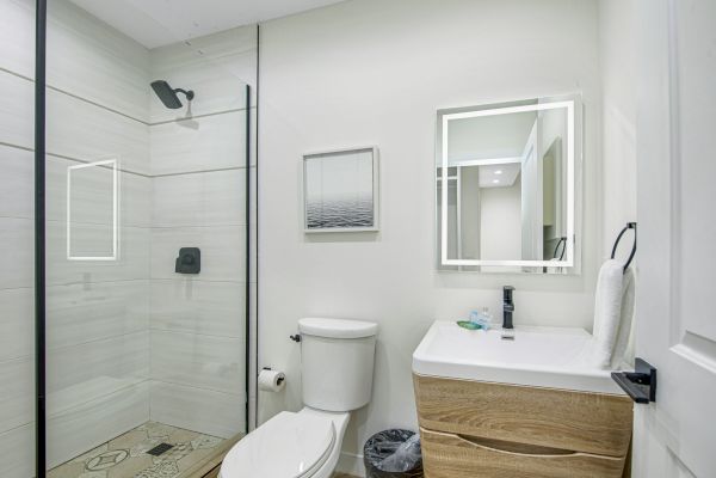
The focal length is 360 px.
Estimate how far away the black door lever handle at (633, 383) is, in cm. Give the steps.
Endpoints: (636, 357), (636, 402)
Real span ≈ 8.6 cm
Span in pixels = 402 − 357 = 45 px
Distance = focal length × real span / span in pixels = 360 × 8.6 / 45 = 68.8 cm
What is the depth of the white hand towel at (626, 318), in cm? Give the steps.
Endpoints: (634, 268), (619, 370)
Real span ≈ 30.5 cm
Span in pixels = √((634 − 619)² + (370 − 268)²) = 103 px
Distance = focal length × real span / span in pixels = 360 × 30.5 / 103 = 106.6 cm
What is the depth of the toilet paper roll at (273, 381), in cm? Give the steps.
Endpoints: (257, 379), (286, 379)
Real span ≈ 14.8 cm
Span in pixels = 286 − 257 = 29 px
Distance = focal length × real span / span in pixels = 360 × 14.8 / 29 = 183.7 cm
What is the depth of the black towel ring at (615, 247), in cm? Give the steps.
Endpoints: (634, 222), (623, 271)
Real span ≈ 15.7 cm
Span in pixels = √((634 − 623)² + (271 − 222)²) = 50 px
Distance = focal length × real span / span in pixels = 360 × 15.7 / 50 = 113.0 cm
